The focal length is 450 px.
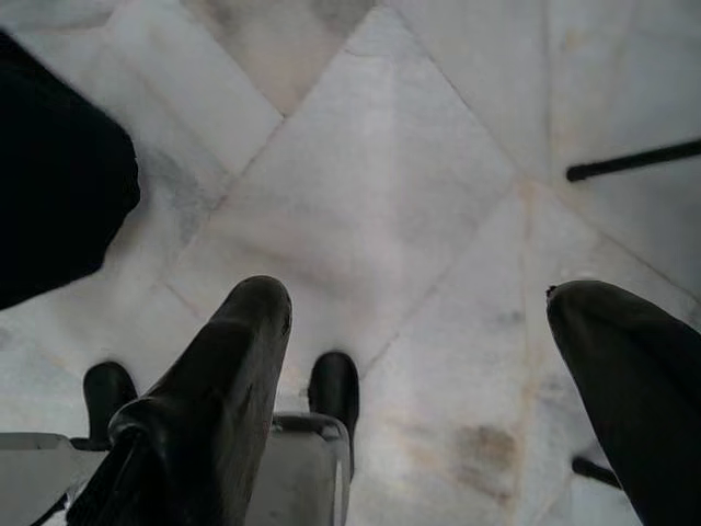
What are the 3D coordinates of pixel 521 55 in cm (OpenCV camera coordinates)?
(23.8, -28.2, 61.4)

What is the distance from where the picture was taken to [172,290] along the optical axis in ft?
2.037

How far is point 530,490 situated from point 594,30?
0.650 metres

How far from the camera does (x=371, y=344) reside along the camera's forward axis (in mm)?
610

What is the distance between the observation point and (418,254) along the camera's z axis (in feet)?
2.005

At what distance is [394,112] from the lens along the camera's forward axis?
0.616 metres

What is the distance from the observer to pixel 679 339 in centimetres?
6.9

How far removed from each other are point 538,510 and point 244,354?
696mm

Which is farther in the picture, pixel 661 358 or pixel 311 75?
pixel 311 75

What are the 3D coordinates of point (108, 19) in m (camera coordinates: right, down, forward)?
(-0.350, -0.341, 0.628)

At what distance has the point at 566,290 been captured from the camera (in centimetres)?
9.7

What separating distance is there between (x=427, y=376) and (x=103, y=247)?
0.482 m

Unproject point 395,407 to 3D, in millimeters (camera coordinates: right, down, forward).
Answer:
(61, 209, 609)

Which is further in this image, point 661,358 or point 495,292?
point 495,292

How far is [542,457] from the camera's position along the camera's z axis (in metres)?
0.606

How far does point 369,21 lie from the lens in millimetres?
618

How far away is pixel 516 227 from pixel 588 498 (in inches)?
15.36

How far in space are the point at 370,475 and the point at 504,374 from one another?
9.23 inches

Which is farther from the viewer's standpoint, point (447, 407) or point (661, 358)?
point (447, 407)

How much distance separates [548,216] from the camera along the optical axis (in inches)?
23.96

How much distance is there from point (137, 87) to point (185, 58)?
0.080m
